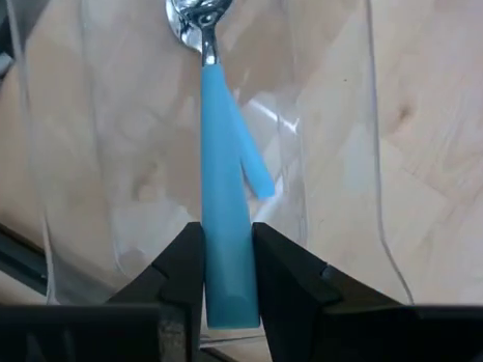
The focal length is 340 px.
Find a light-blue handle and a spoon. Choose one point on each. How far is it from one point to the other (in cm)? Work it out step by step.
Light-blue handle: at (231, 302), depth ~ 8.4 cm
Spoon: at (257, 166), depth ~ 22.9 cm
Gap in the image plane ~ 5.2 cm
Depth gap = 22.9 - 8.4 = 14.5 cm
Total distance = sqrt(gap in the image plane**2 + depth gap**2) = sqrt(5.2**2 + 14.5**2) = 15.4 cm
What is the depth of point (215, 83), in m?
0.144
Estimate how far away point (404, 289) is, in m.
0.255
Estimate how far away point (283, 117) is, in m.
0.244
